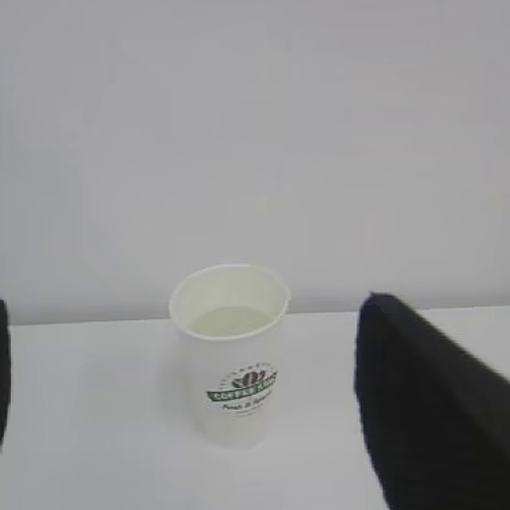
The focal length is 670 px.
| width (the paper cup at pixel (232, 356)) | 7.4 cm |
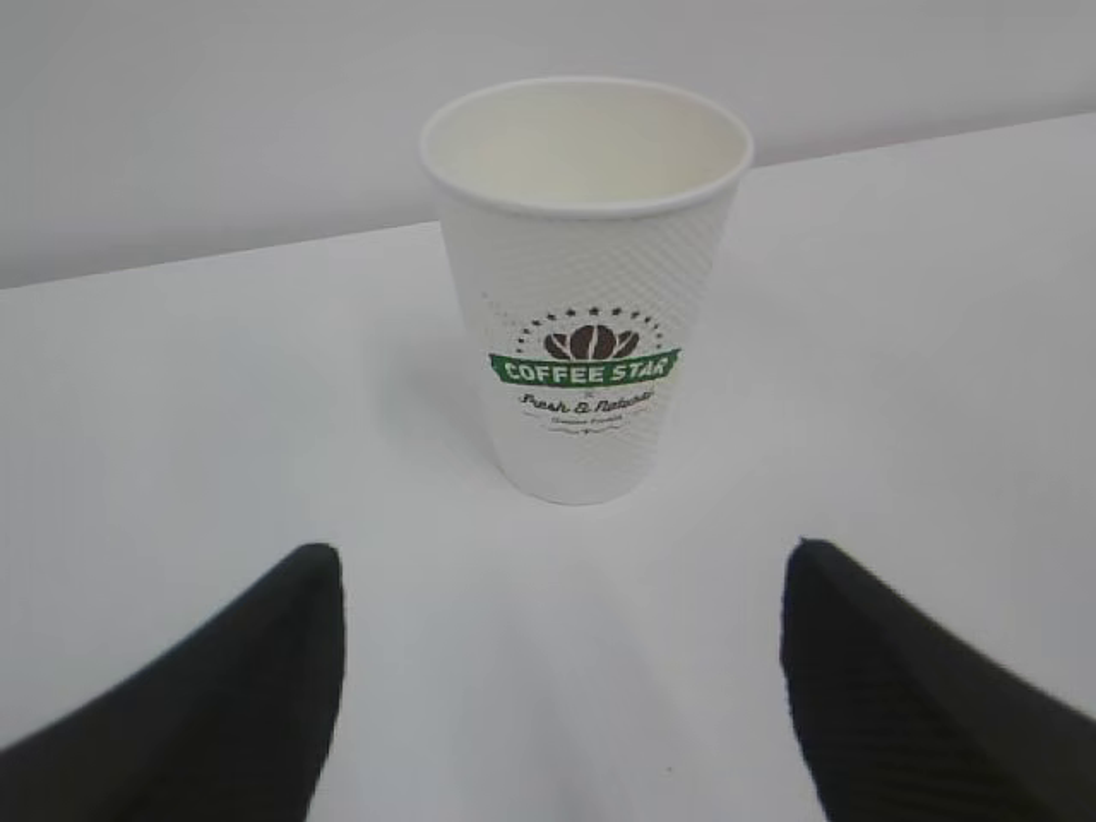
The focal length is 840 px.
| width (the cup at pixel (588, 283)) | 8.0 cm |
